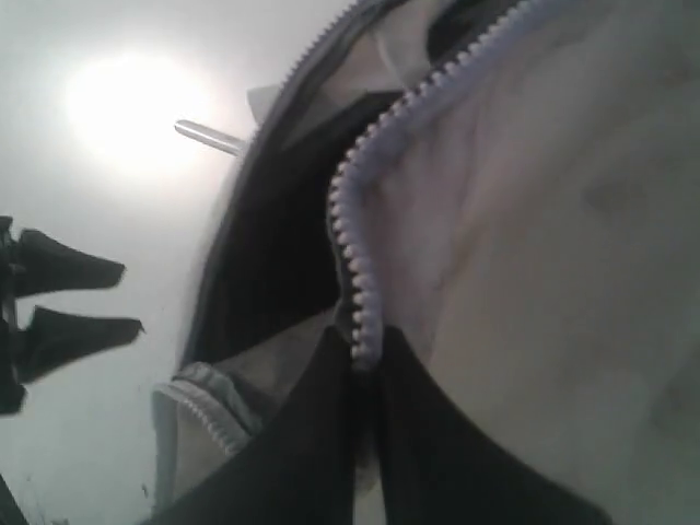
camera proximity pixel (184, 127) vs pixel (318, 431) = pixel (318, 431)
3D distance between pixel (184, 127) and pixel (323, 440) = 444 mm
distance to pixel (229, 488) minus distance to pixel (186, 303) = -374 mm
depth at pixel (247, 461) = 71 mm
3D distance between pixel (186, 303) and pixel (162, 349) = 47 mm
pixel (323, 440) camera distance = 76 mm
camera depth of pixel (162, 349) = 450 mm
